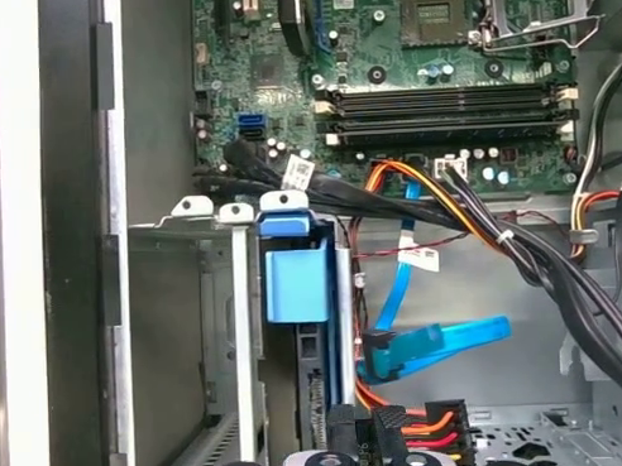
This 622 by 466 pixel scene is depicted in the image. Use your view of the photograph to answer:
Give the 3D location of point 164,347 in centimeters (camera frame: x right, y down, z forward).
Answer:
(-7.7, 6.1, 26.9)

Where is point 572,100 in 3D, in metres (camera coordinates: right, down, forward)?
(0.166, -0.084, 0.310)

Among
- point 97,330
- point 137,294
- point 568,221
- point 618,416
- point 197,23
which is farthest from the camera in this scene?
point 197,23

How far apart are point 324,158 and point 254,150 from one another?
1.91 inches

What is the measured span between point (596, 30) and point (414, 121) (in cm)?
12.1

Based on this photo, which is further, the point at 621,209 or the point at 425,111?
the point at 425,111

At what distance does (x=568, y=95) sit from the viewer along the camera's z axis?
293 millimetres

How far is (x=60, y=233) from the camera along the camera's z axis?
0.569ft

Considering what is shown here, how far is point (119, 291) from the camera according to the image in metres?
0.177

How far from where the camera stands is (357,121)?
0.319 metres

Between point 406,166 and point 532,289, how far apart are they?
0.129 metres

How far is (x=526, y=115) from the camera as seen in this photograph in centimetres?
30.7

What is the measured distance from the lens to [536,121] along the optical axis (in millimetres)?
305

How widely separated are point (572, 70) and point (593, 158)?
0.059m

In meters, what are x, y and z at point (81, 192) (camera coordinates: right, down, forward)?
(-0.078, -0.014, 0.174)

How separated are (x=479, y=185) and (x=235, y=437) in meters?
0.209

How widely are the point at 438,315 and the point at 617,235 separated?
0.124 meters

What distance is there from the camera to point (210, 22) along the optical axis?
33.4 cm

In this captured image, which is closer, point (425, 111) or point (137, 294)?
point (137, 294)

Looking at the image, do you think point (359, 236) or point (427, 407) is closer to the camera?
point (427, 407)

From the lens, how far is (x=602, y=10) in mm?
285

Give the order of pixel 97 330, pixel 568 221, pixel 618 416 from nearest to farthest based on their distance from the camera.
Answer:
pixel 97 330, pixel 618 416, pixel 568 221

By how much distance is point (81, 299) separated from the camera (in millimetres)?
172
